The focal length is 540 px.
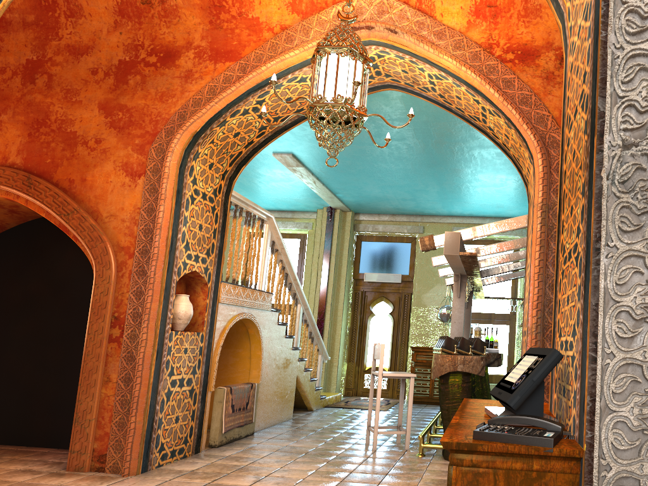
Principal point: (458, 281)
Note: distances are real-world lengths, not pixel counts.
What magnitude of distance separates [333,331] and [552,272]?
8.61 m

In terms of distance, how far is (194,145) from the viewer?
557 centimetres

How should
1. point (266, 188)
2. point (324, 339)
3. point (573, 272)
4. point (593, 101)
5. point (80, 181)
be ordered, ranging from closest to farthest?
1. point (593, 101)
2. point (573, 272)
3. point (80, 181)
4. point (266, 188)
5. point (324, 339)

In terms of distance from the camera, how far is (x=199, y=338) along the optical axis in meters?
6.00

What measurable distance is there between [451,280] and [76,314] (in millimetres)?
5632

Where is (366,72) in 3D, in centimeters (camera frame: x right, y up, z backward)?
(-73, 169, -435)

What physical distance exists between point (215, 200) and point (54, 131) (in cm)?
164

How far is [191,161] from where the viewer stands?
5622 millimetres

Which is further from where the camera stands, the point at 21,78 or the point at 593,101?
the point at 21,78

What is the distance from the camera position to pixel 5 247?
6300 mm

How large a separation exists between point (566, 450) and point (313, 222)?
1240 cm

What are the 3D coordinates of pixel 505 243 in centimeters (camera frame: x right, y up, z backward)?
(72, 53, -761)

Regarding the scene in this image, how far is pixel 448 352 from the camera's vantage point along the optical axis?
20.8ft

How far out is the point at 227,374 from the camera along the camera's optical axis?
765 cm

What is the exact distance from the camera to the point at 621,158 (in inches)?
67.5

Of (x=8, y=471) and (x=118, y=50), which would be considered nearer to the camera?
(x=8, y=471)

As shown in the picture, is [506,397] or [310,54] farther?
[310,54]

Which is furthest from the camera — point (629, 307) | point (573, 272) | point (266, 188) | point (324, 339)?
point (324, 339)

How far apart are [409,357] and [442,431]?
14.7 ft

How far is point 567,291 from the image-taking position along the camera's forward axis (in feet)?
7.67

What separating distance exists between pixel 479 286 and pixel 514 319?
3.97 metres

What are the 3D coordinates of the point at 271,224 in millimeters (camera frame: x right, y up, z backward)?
(-2679, 829, -7883)

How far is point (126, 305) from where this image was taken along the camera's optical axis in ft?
17.2
